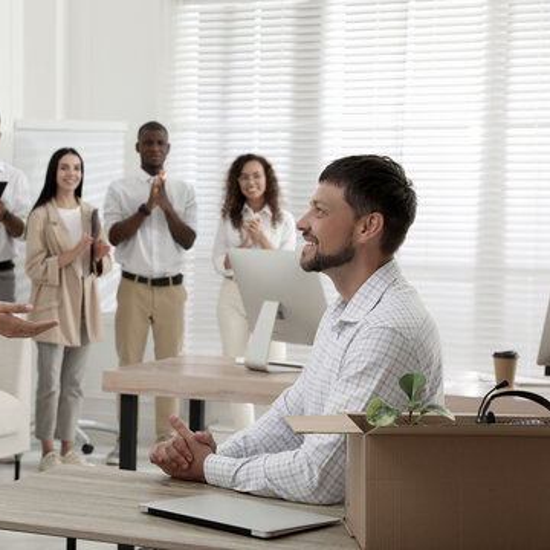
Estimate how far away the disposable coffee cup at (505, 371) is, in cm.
313.3
